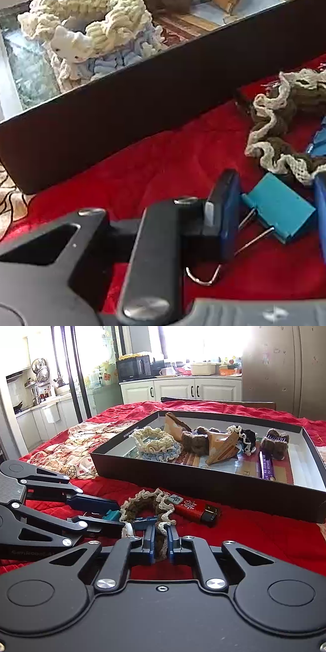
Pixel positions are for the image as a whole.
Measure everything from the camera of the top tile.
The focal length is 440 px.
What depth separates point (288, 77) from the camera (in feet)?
0.588

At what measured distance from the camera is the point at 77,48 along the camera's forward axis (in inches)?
8.32

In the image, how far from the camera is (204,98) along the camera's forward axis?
20.4cm

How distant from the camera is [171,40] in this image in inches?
9.91

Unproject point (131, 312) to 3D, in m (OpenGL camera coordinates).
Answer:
(-0.006, -0.024, -0.067)

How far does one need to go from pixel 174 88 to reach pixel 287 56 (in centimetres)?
6.5

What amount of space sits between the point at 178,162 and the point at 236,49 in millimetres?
59

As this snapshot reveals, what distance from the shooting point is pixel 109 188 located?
0.187m

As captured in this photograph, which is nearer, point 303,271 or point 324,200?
point 324,200

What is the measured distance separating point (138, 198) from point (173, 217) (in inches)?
3.17

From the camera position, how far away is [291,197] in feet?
0.498

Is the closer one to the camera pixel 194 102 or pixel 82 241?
pixel 82 241

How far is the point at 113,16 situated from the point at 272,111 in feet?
0.314

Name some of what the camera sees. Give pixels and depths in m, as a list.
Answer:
- teal binder clip [280, 213]: 0.151 m
- black box [217, 79]: 0.201 m

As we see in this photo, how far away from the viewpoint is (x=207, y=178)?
0.593 ft

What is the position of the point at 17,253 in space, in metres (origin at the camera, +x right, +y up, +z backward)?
(-0.031, -0.020, -0.088)

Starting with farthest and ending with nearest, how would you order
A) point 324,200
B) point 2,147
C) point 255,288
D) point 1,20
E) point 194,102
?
point 1,20 → point 194,102 → point 2,147 → point 255,288 → point 324,200

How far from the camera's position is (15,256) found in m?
0.087
